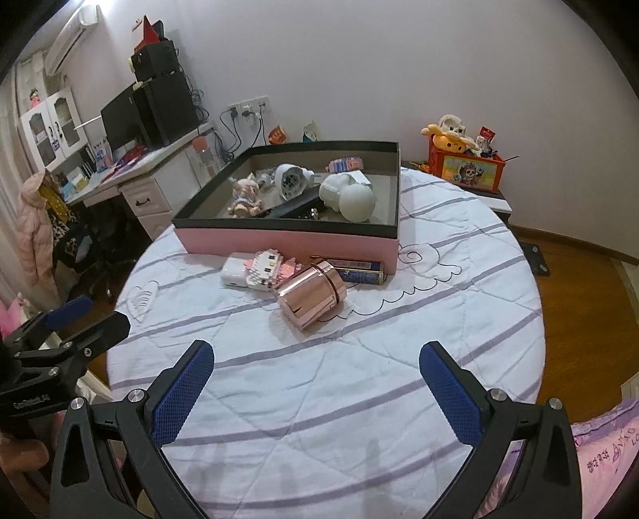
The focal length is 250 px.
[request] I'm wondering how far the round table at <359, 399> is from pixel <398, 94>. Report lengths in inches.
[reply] 47.3
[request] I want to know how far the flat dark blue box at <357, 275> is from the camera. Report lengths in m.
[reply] 0.239
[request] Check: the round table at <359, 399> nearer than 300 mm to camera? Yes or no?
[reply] yes
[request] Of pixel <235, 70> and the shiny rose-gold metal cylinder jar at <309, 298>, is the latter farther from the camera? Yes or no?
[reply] no
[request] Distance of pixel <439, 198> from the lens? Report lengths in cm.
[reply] 31.9
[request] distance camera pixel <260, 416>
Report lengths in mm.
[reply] 169
